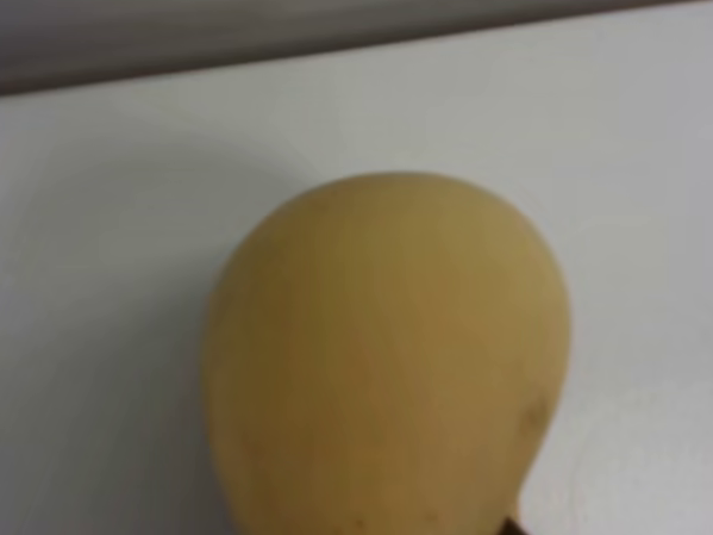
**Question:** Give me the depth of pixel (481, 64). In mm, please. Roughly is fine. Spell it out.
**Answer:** one hundred forty-four millimetres

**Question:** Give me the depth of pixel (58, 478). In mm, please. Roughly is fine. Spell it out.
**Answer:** one hundred twenty-two millimetres

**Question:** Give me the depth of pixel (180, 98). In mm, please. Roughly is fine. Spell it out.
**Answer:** one hundred thirty-three millimetres

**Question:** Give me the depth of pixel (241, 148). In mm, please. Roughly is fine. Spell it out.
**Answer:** one hundred thirty-three millimetres

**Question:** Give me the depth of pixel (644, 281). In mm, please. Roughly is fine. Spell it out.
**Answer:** one hundred forty-four millimetres

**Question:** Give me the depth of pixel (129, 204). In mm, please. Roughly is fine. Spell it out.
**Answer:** one hundred twenty-nine millimetres

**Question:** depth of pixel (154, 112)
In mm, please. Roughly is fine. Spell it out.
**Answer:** one hundred thirty-one millimetres

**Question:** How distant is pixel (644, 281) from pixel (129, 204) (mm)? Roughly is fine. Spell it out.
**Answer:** ninety-nine millimetres

